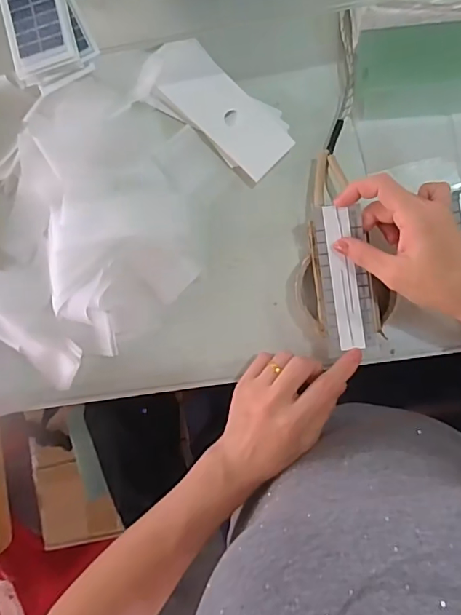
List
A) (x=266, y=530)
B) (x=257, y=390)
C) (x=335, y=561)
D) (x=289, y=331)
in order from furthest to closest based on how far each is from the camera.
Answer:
(x=289, y=331), (x=257, y=390), (x=266, y=530), (x=335, y=561)

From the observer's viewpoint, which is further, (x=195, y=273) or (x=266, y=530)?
(x=195, y=273)

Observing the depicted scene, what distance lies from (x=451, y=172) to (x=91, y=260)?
0.34 metres

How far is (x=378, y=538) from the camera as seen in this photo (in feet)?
0.96

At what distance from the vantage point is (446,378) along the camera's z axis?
49.2 cm

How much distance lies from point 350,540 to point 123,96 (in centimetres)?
41.4

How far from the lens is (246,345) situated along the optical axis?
0.48 meters

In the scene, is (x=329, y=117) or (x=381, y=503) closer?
(x=381, y=503)

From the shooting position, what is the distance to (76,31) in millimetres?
373

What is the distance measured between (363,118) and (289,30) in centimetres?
11.9

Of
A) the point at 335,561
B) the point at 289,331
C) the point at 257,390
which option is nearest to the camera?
the point at 335,561

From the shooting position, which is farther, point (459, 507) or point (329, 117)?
point (329, 117)

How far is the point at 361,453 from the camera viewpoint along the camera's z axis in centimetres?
40.5

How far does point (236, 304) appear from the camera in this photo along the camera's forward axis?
47.1 centimetres

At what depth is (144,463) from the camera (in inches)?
29.94

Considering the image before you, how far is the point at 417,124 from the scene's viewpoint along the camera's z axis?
43.1 centimetres

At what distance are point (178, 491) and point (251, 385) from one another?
4.41 inches

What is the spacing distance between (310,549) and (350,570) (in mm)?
24

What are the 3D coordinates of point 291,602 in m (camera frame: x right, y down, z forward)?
(0.032, 0.148, 0.270)

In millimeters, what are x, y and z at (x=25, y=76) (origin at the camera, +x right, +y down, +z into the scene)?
(-168, -191, 377)

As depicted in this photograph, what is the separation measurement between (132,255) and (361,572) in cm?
30.3

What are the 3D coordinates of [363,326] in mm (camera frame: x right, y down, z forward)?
(115, 14, 415)

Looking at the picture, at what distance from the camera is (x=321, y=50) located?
0.44m
